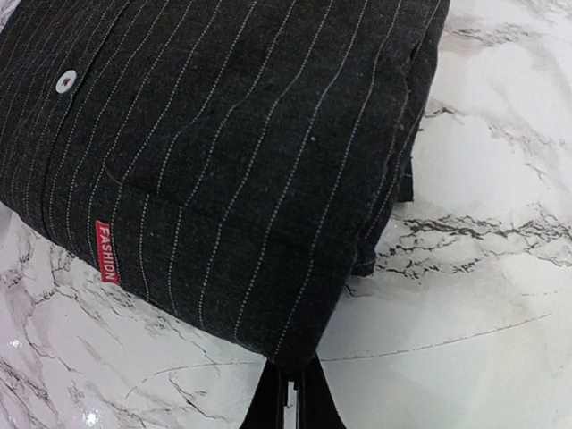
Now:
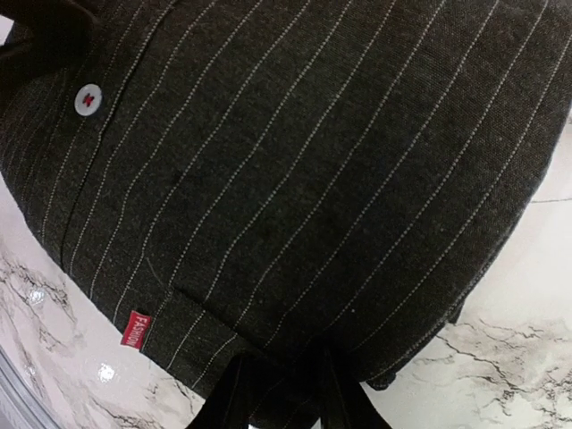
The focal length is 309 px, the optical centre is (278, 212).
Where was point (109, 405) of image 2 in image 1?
out of view
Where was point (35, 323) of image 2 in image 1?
[23, 409]
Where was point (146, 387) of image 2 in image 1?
out of view
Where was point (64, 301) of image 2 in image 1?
[46, 398]
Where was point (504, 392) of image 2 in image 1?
out of view
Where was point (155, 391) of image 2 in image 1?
out of view
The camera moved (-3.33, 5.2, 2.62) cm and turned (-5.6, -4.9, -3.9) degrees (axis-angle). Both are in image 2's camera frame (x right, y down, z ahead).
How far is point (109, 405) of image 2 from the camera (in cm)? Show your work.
Same point in image 1: out of view, so can't triangulate
Depth ~ 13.5 cm
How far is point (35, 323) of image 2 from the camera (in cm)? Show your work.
Same point in image 1: (23, 409)
Lens distortion: too large to triangulate
Depth ~ 15.6 cm
